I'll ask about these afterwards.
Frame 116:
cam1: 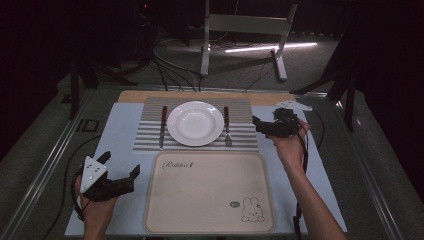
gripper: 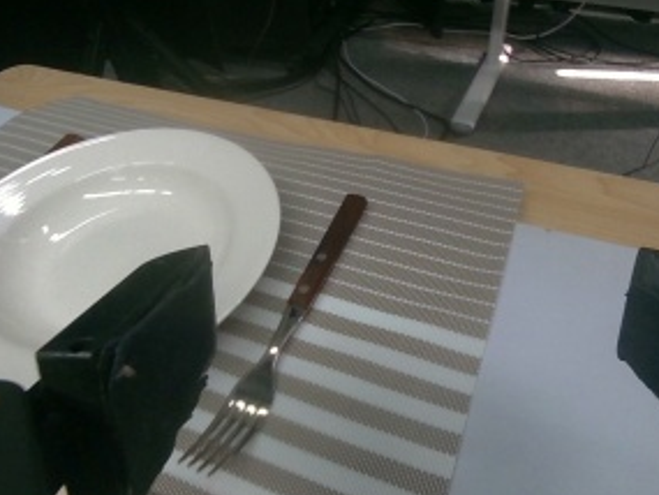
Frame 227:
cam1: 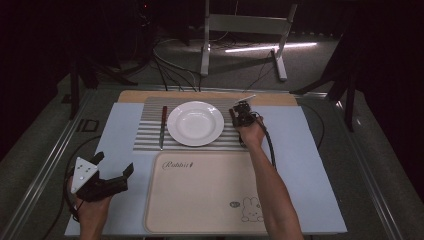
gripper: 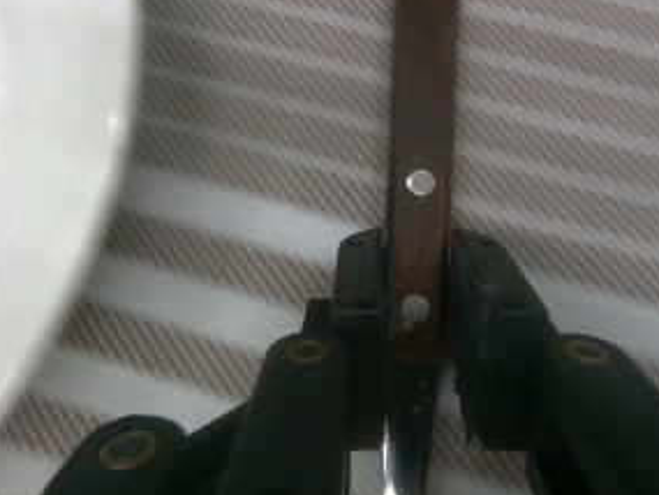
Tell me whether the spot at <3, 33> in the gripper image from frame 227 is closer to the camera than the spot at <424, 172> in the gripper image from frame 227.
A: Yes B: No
B
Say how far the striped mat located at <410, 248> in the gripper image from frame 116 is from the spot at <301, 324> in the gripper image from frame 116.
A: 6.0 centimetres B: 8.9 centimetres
B
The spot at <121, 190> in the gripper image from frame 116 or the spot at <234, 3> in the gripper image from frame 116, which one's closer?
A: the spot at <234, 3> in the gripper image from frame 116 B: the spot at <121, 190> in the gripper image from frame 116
B
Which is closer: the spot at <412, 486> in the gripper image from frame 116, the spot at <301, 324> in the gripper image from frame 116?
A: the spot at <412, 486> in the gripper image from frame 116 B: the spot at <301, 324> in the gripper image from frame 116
A
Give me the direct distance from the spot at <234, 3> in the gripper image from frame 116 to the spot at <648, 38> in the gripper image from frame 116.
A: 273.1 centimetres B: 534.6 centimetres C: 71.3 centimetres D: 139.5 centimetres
D
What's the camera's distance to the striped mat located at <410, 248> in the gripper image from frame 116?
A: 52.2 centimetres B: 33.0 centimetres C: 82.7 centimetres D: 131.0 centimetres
B
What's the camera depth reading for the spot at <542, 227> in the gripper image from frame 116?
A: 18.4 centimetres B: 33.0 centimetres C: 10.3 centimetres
B
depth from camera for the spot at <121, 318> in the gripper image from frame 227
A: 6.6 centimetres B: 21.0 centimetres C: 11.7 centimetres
C
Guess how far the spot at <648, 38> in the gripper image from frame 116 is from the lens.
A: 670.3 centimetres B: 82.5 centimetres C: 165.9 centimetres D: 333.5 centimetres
C
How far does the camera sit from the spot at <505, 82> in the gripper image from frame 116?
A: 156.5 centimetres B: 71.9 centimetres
A
